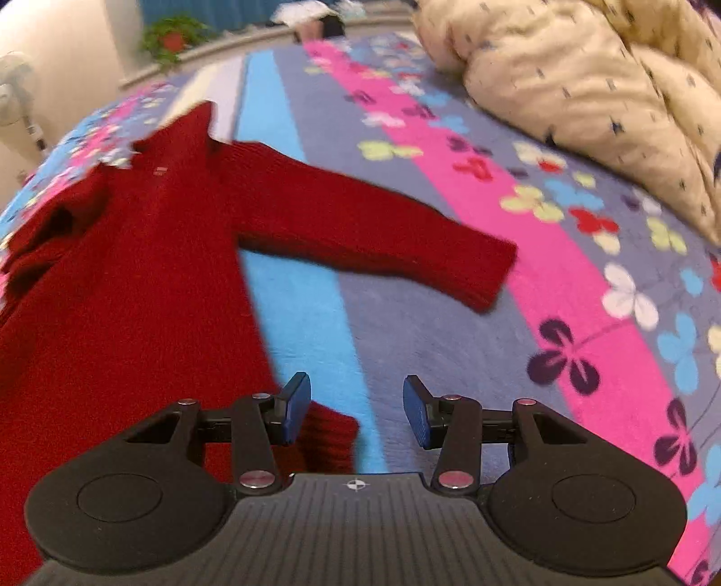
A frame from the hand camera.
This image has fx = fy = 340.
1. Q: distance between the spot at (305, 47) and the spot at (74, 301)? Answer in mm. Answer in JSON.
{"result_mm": 1270}
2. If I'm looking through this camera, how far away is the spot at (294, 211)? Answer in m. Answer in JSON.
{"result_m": 0.293}
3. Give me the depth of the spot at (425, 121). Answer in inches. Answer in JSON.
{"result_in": 18.8}
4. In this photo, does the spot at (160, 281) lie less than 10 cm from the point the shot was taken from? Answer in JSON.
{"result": false}
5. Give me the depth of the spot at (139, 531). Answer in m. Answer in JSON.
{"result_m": 0.036}
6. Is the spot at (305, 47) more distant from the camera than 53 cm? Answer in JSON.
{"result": true}
